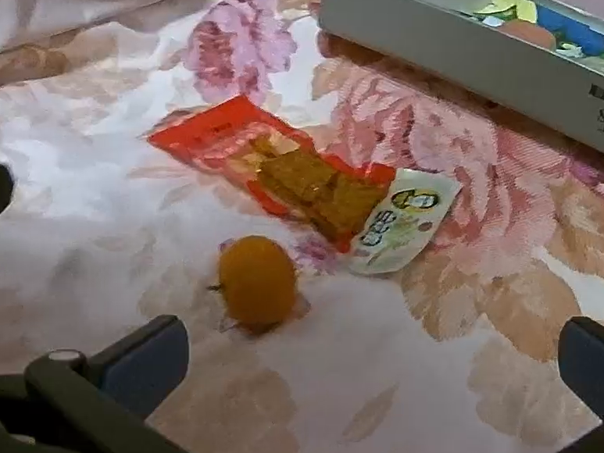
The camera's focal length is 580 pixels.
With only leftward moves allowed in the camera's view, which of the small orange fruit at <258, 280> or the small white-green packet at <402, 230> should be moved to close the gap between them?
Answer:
the small white-green packet
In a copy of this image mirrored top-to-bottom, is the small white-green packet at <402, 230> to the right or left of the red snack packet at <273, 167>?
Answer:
right
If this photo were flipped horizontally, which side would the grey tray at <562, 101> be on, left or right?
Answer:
left
